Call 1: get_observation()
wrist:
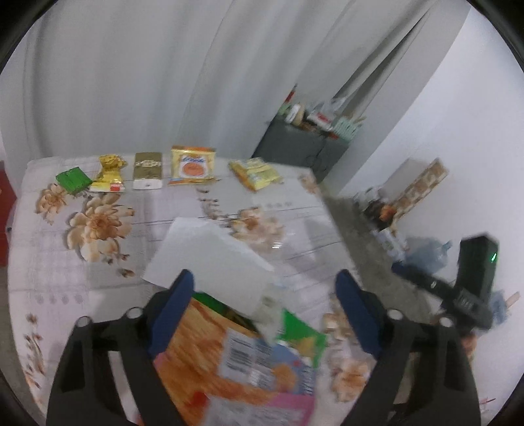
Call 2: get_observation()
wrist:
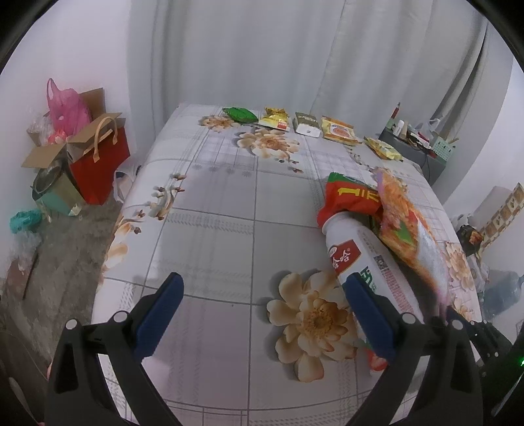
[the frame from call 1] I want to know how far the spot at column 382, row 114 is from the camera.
approx. 41.9 inches

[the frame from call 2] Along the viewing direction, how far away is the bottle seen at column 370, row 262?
approx. 6.0 inches

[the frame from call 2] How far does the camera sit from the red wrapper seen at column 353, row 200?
approx. 7.5 inches

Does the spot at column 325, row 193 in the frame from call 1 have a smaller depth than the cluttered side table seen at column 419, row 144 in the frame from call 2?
no

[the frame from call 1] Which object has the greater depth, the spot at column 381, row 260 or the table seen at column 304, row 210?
the spot at column 381, row 260

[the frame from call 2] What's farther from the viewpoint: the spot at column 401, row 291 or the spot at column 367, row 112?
the spot at column 367, row 112

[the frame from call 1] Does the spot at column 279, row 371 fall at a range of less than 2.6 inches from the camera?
no

